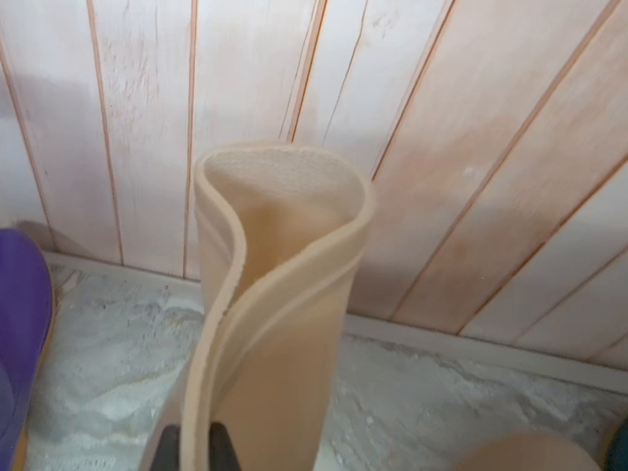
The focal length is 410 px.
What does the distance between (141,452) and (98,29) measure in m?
0.30

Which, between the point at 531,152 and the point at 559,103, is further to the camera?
the point at 531,152

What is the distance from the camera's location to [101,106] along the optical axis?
0.933 feet

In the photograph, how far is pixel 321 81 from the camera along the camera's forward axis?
28.1 cm

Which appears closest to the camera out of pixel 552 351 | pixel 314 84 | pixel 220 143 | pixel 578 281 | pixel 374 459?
pixel 314 84

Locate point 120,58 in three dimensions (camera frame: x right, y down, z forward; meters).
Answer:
(-0.135, -0.117, 0.258)

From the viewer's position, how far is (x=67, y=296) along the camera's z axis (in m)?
0.36

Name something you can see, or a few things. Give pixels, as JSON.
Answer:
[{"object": "upright beige boot", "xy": [273, 338]}]

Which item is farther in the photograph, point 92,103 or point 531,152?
point 531,152

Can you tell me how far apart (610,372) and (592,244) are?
0.516ft

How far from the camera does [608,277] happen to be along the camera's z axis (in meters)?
0.40

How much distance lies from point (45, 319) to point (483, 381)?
392 millimetres

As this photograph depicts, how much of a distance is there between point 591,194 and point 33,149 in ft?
1.42

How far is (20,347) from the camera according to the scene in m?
0.27

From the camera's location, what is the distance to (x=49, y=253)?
1.268 feet

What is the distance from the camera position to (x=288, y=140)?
0.31 meters

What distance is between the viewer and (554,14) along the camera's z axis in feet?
0.84

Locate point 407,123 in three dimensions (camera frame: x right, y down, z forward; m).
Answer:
(0.058, -0.072, 0.303)
